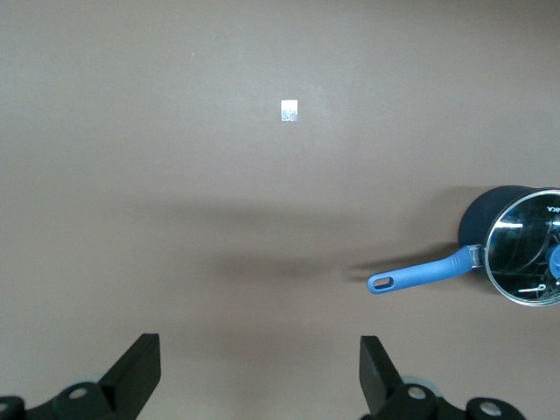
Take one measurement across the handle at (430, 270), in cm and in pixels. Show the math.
Real size ≈ 17.2 cm
Edge pixels: (368, 290), (479, 255)
Size in pixels = √((479 − 368)² + (290 − 255)²) = 116 px
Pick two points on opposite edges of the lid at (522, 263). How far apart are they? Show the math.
Real size ≈ 15.6 cm
Edge pixels: (522, 198), (522, 303)
Size in pixels = 303 − 198 = 105 px
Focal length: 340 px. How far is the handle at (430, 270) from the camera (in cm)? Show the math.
Distance from the camera = focal length × real size ÷ size in pixels = 340 × 17.2 ÷ 116 = 50.4 cm
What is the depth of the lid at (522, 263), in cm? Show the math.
Distance from the camera = focal length × real size ÷ size in pixels = 340 × 15.6 ÷ 105 = 50.5 cm
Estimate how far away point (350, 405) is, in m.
0.616
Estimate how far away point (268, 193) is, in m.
0.537
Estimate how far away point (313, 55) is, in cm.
49.9
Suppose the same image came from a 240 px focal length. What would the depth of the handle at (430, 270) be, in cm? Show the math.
Distance from the camera = focal length × real size ÷ size in pixels = 240 × 17.2 ÷ 116 = 35.6 cm
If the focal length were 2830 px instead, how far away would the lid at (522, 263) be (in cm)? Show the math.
Distance from the camera = focal length × real size ÷ size in pixels = 2830 × 15.6 ÷ 105 = 420.5 cm
